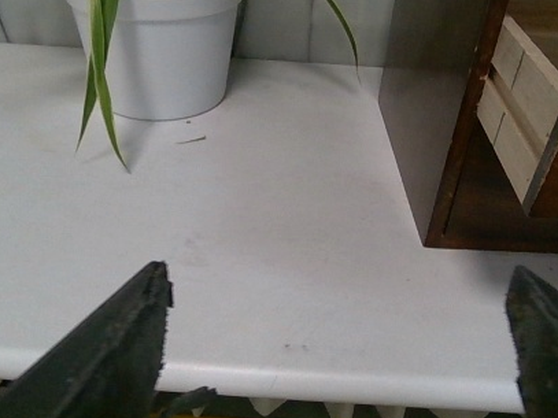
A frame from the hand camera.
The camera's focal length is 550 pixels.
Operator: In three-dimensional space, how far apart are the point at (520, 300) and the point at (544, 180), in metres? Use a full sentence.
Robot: The point at (520, 300) and the point at (544, 180) are 0.177 m apart.
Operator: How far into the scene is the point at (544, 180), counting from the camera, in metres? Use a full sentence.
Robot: The range from the camera to the point at (544, 180) is 0.249 m.
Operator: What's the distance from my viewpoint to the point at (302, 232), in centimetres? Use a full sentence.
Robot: The point at (302, 232) lies at roughly 42.9 cm from the camera.
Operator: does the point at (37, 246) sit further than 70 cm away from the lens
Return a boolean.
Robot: false
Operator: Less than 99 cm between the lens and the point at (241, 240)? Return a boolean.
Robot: true
